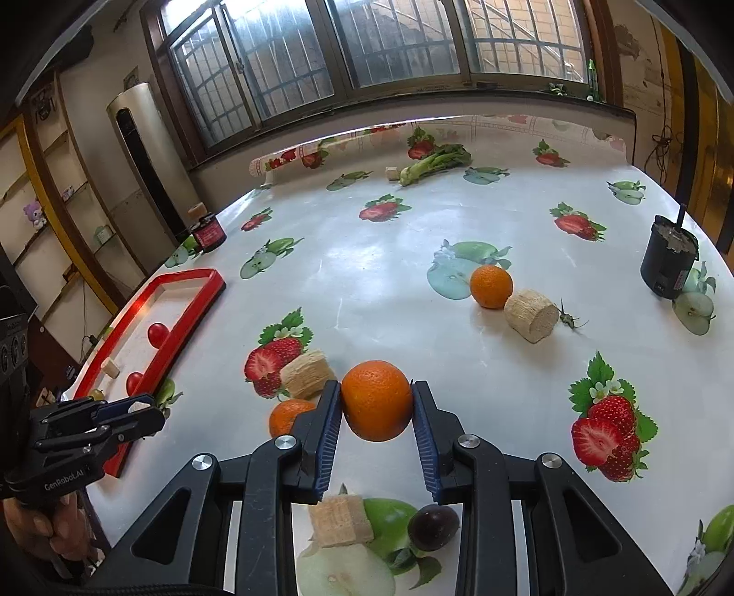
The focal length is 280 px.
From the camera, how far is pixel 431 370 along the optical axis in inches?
7.70

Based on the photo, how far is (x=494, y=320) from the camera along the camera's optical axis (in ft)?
0.690

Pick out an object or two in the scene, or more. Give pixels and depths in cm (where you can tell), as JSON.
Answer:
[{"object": "black cup", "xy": [668, 262]}, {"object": "leafy green vegetable", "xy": [434, 163], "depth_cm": 43.4}, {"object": "fruit", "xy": [342, 523], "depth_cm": 11.5}, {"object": "dark plum", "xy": [434, 527], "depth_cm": 10.6}]

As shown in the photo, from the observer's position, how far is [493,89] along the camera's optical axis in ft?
2.650

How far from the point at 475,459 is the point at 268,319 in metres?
0.252

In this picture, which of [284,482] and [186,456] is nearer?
[284,482]

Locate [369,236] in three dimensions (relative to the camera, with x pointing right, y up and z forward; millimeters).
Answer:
(-7, 97, 338)

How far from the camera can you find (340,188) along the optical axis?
0.496 metres

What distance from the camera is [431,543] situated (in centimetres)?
10.3

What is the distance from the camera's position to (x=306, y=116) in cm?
122.3

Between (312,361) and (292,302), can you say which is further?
(292,302)

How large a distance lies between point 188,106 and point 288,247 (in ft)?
7.302

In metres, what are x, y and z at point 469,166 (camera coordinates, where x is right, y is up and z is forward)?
(0.173, 0.274, 0.446)

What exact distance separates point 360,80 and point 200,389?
158.1cm

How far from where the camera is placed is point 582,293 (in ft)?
0.667

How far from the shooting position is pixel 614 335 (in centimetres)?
16.6

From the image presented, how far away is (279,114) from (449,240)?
1.693m
